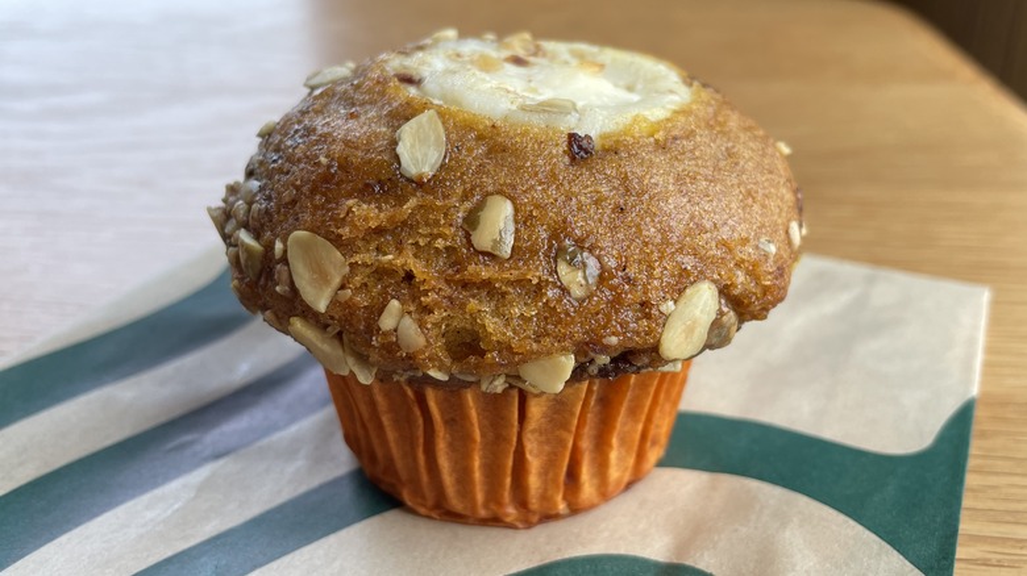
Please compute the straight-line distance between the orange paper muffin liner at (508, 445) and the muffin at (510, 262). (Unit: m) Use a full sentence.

In the real scene, the orange paper muffin liner at (508, 445) and the muffin at (510, 262) are separated by 0.040 m, point to point.

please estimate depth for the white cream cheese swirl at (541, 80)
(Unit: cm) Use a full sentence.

From the lens, the white cream cheese swirl at (541, 80) is about 24.1 cm away.

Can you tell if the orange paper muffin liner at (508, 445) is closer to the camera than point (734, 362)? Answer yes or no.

yes

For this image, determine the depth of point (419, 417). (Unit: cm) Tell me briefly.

The range from the camera to point (419, 417) is 24.1 cm.

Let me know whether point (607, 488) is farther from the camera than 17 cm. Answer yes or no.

yes

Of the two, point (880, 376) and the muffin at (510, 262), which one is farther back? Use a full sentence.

In this photo, of point (880, 376) and the muffin at (510, 262), the more distant one is point (880, 376).

